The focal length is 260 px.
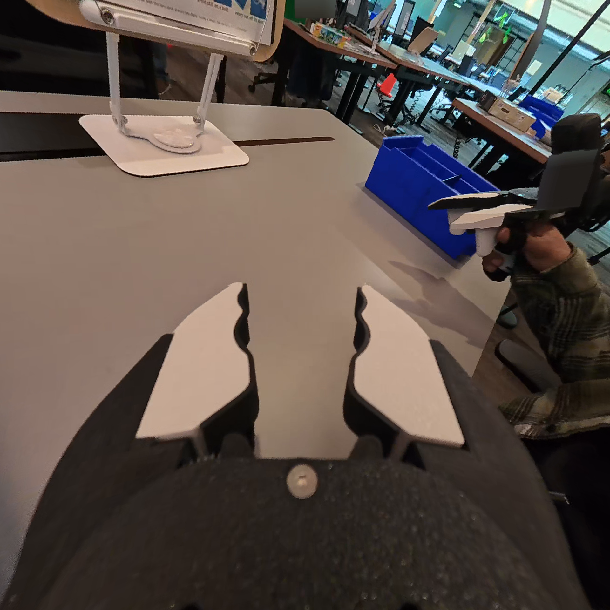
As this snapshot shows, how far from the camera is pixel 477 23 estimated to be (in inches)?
177.94

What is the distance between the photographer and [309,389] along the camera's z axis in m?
0.268

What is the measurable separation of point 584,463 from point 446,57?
22.168ft

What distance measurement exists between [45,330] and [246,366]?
0.816ft

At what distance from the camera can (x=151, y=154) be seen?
40.2 cm

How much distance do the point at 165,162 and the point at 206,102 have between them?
150 millimetres

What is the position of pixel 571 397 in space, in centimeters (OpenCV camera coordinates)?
(34.3, 11.9, 32.9)

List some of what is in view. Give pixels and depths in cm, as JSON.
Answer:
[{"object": "white stand", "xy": [165, 148], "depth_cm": 41.5}, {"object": "grey table", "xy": [165, 247], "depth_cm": 31.2}]

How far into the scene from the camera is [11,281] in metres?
0.233

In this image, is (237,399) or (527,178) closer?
(237,399)

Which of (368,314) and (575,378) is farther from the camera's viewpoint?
(575,378)

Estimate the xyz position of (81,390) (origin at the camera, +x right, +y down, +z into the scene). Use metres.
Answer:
(-0.178, 0.068, 0.204)

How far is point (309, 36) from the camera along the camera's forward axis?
1.805 metres

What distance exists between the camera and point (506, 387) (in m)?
1.462

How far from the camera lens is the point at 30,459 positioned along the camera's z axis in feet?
0.568

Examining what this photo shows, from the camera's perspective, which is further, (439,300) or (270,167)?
(270,167)

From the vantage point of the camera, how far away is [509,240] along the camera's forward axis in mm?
320

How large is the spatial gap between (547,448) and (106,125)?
2.471ft
